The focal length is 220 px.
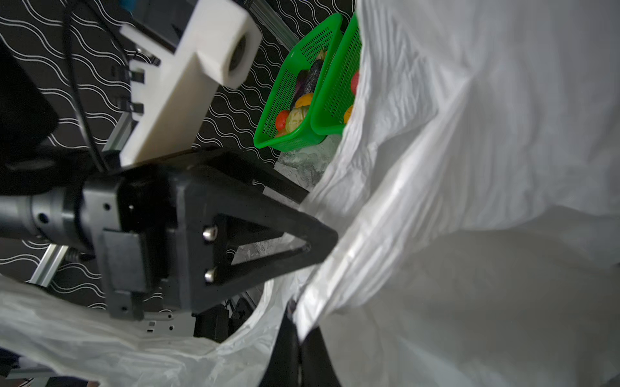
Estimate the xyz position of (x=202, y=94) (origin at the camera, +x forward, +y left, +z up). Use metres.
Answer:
(0.116, 0.051, 0.047)

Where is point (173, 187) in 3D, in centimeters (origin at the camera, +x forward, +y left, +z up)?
(9.9, 5.7, 0.0)

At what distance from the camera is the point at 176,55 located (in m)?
0.097

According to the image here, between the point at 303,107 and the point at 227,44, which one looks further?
the point at 303,107

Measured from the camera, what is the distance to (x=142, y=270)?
0.096 m

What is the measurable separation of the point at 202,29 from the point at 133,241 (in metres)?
0.093

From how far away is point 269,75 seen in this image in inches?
28.45

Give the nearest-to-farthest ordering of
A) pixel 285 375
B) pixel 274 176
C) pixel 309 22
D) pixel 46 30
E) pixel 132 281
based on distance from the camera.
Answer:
pixel 285 375 < pixel 132 281 < pixel 274 176 < pixel 46 30 < pixel 309 22

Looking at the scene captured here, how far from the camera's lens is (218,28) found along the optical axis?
10.0 cm

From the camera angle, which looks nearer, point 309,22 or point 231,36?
point 231,36

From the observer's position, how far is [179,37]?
0.098 meters

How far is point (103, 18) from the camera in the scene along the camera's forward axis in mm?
485

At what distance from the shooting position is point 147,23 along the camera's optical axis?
0.094m

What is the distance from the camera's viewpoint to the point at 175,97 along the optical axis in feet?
0.348

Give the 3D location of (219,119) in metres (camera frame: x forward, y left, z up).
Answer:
(0.652, 0.238, 0.191)

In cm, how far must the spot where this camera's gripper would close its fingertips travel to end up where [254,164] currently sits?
8.9

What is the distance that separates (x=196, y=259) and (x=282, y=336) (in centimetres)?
5.2

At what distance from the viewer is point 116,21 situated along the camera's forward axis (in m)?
0.496

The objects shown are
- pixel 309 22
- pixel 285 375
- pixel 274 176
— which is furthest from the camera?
pixel 309 22

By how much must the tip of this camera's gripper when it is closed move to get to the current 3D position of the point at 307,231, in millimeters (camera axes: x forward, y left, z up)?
(10, -5, 31)

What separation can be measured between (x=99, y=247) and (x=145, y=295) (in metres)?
0.029

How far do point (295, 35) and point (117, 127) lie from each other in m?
0.578

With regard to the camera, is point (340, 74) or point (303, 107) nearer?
point (340, 74)

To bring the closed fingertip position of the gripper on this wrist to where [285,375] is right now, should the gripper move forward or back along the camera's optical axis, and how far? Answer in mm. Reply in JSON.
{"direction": "back", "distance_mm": 36}

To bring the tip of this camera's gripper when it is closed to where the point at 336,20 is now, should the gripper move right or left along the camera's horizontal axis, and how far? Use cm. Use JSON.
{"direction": "right", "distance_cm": 10.0}

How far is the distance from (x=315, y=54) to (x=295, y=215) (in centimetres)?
71.6

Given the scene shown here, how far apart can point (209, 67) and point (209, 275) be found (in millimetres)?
92
